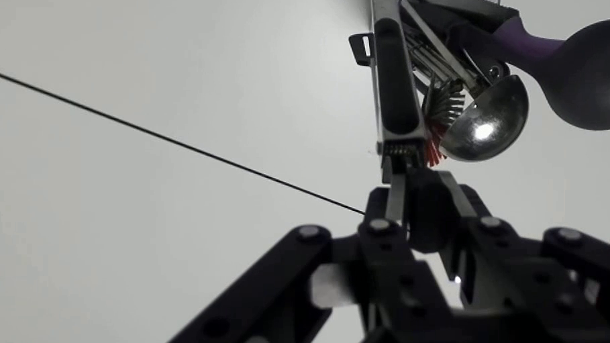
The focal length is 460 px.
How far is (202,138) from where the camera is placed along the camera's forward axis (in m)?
0.690

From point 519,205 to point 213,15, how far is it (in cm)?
60.1

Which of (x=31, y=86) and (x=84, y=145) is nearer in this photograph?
(x=31, y=86)

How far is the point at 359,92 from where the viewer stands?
0.666 meters

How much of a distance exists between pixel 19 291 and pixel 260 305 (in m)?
0.892

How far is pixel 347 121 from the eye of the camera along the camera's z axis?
68.9cm

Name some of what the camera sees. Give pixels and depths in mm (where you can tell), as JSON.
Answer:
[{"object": "purple handle", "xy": [606, 74], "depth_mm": 345}, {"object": "silver ladle", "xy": [490, 125]}, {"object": "red-tipped brush", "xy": [443, 106]}]

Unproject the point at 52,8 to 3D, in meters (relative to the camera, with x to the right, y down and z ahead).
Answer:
(-0.311, -0.203, 0.580)

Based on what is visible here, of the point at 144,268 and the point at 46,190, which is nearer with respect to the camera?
the point at 46,190

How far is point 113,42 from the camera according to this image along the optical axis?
606mm

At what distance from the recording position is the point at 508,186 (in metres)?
0.776

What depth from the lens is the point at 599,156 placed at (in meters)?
0.754

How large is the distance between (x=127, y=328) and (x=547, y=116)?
0.838 meters

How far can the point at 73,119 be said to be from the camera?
2.174 feet

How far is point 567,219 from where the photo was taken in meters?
0.827

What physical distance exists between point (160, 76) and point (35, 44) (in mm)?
154

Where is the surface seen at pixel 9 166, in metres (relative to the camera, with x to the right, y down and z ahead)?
(-0.430, -0.009, 0.697)

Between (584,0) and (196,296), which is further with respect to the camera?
(196,296)
